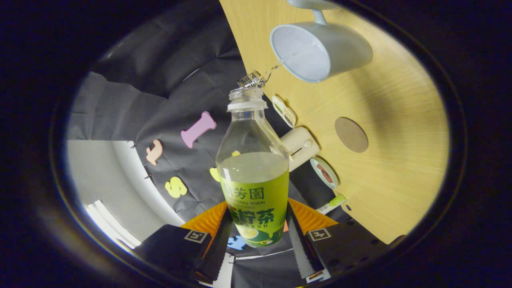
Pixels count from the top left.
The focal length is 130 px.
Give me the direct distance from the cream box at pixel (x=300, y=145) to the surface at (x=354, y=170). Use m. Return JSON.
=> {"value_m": 0.214}
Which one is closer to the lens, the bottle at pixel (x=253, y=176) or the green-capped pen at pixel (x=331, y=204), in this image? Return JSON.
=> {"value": "bottle"}
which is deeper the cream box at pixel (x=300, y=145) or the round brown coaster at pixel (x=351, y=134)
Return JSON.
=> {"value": "cream box"}
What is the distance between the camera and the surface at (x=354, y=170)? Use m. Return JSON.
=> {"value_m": 0.302}
